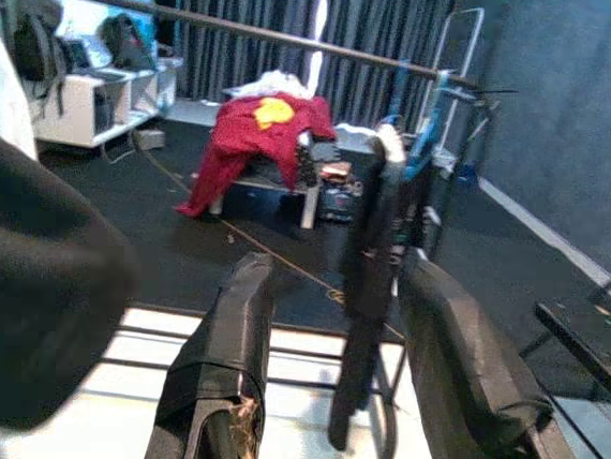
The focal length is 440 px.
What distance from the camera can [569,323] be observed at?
3.367 feet

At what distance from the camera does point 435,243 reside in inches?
35.30

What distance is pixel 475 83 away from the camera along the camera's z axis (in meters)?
0.84

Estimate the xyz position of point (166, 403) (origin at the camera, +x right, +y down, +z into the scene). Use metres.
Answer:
(-0.021, 0.027, 0.067)

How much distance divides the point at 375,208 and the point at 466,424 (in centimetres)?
65.0

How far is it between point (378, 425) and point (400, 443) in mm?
65

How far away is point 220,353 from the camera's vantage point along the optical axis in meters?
0.07

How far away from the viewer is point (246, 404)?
0.06 meters

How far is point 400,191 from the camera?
682 mm

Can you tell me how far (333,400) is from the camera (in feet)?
2.88

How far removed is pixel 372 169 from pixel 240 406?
0.68 m

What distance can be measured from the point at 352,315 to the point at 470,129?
1.432ft

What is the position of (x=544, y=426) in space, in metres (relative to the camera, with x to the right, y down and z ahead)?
(0.035, 0.028, 0.065)

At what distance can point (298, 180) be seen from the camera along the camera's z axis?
71.22 inches

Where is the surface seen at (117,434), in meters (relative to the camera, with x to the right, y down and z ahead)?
(-0.410, 0.446, 0.949)

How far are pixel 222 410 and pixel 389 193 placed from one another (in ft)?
2.06

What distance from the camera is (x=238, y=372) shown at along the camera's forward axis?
6.7cm
